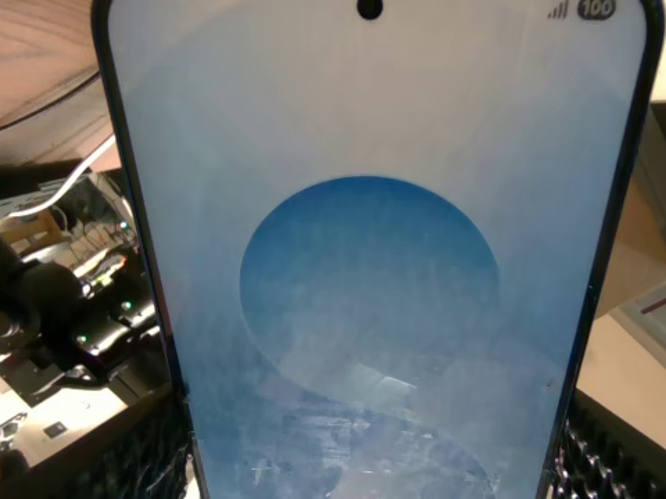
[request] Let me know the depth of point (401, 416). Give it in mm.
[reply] roughly 84 mm
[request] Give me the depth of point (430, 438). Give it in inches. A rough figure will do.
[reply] roughly 3 in
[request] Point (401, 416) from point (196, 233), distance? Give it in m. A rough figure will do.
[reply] roughly 0.05 m
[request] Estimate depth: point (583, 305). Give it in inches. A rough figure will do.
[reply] roughly 3 in
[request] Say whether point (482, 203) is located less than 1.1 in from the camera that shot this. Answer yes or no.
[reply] no
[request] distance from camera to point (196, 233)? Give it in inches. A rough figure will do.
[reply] roughly 3 in
